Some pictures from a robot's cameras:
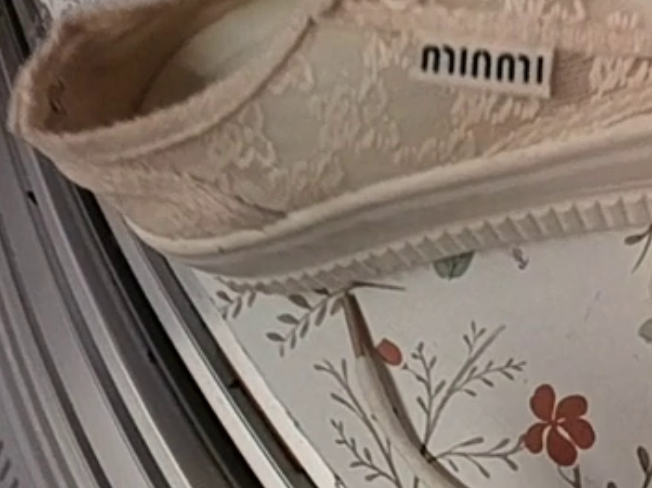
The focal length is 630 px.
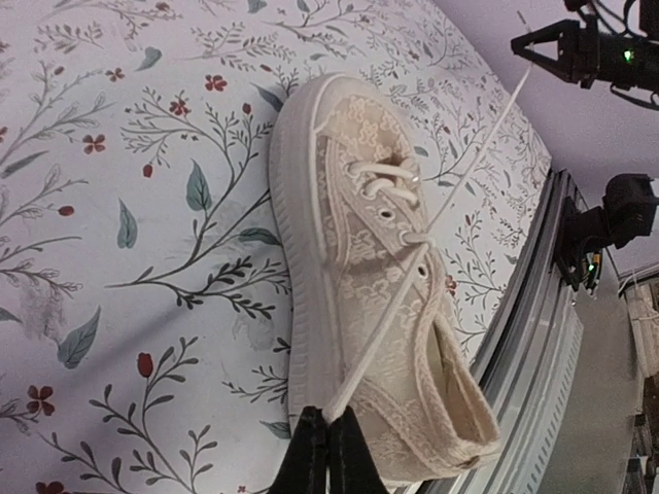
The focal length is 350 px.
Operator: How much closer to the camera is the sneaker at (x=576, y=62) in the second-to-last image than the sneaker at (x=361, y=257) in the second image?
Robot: 5.0 centimeters
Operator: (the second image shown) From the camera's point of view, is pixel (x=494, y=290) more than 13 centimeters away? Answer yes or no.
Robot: yes
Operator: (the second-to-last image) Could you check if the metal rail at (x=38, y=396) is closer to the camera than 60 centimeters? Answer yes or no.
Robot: yes
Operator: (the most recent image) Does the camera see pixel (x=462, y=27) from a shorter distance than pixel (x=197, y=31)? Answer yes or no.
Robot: no
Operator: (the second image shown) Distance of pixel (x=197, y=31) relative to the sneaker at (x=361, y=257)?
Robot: 21.4 centimeters
